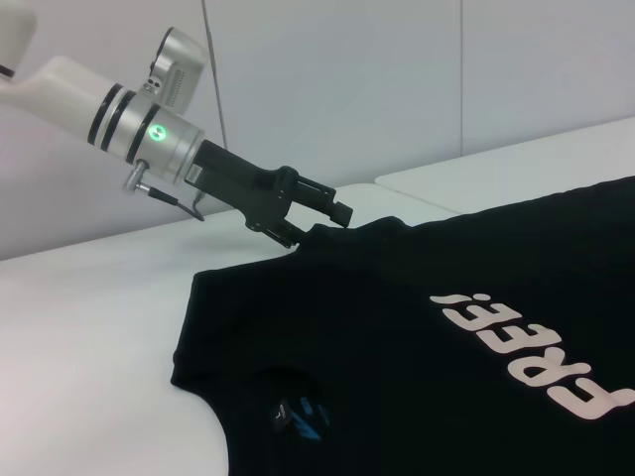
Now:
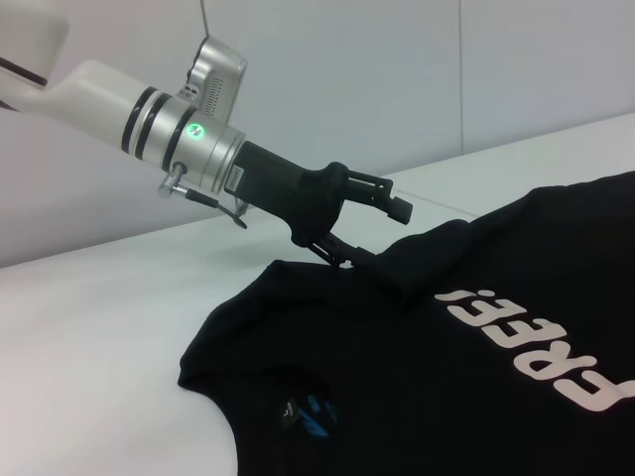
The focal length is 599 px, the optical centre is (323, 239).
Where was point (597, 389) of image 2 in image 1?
[591, 397]
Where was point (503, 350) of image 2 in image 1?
[497, 355]
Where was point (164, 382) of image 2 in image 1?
[156, 380]
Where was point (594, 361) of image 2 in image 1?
[589, 368]
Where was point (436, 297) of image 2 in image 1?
[431, 299]
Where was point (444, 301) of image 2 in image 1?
[440, 304]
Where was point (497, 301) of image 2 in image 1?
[492, 306]
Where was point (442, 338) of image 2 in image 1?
[436, 342]
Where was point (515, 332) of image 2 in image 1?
[509, 338]
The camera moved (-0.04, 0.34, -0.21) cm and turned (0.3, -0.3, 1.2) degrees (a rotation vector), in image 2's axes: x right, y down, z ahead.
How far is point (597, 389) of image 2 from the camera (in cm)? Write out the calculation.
Same point in image 1: (591, 397)
Lens distortion: small
With the camera's turn undone = (591, 397) rotated by (-0.3, 0.3, -1.2) degrees = (598, 395)
Disparity in y = 395 - 389 = 6 px, too small to triangulate
Estimated depth ≈ 35.5 cm
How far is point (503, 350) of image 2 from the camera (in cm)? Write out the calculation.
Same point in image 1: (497, 355)
Lens distortion: small
With the camera's turn undone = (497, 355) rotated by (-0.3, 0.3, -1.2) degrees = (503, 355)
Disparity in y = 355 - 350 = 5 px, too small to triangulate
Estimated depth ≈ 40.4 cm
